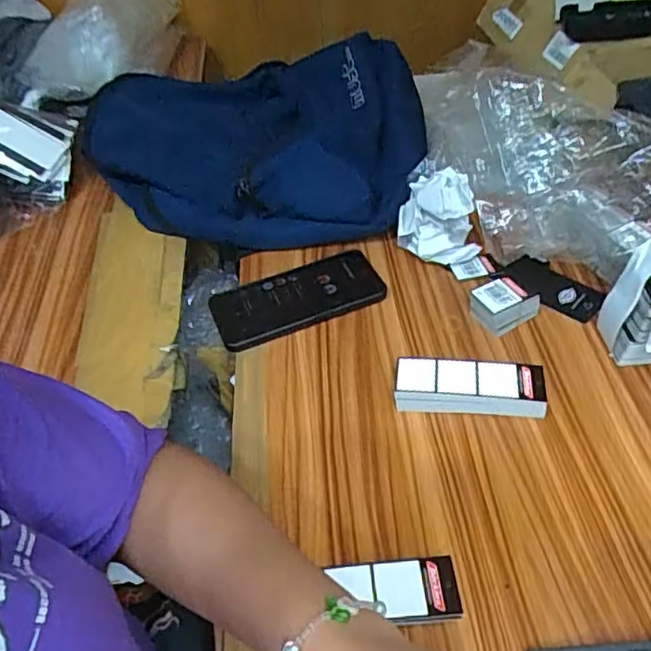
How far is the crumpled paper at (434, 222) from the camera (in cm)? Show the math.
Opposite edges: (445, 168), (445, 266)
Actual size parallel to the image plane ~ 10.0 cm
Size in the image = 266 - 168 = 98 px
Focal length ~ 590 px
Depth = focal length * actual size / size in the image = 590 * 10.0 / 98 = 60.2 cm
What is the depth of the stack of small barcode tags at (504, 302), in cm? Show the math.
Opposite edges: (483, 326), (538, 295)
Actual size parallel to the image plane ~ 6.0 cm
Size in the image = sqrt((538 - 483)**2 + (326 - 295)**2) = 63 px
Depth = focal length * actual size / size in the image = 590 * 6.0 / 63 = 56.2 cm
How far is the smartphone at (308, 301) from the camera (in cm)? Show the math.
Opposite edges: (217, 326), (378, 273)
Actual size parallel to the image plane ~ 17.1 cm
Size in the image = sqrt((378 - 217)**2 + (326 - 273)**2) = 169 px
Depth = focal length * actual size / size in the image = 590 * 17.1 / 169 = 59.7 cm
